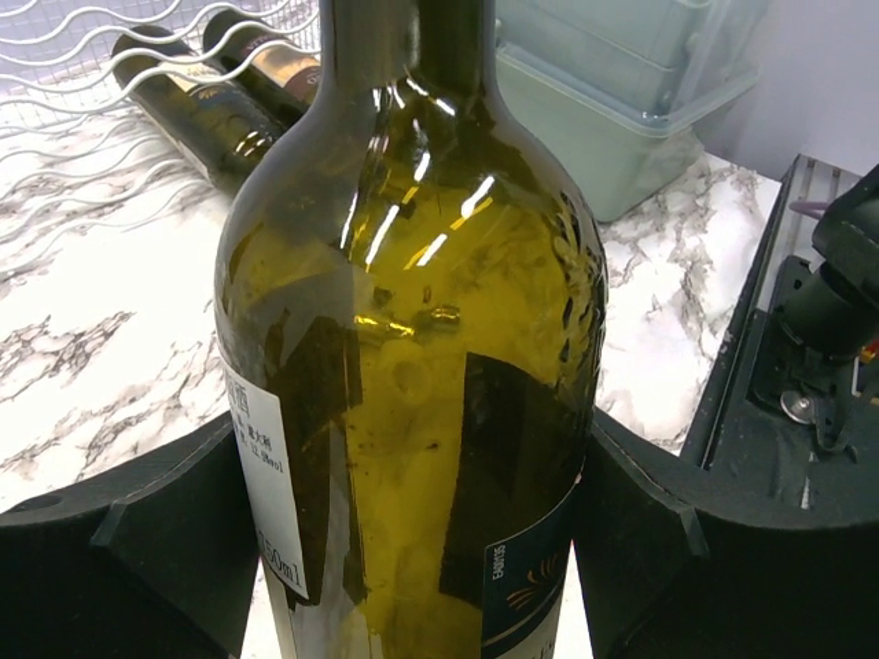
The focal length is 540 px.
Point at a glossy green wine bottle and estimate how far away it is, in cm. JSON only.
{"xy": [409, 282], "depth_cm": 7.6}
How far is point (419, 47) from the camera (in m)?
0.08
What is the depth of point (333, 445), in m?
0.08
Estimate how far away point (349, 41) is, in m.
0.08
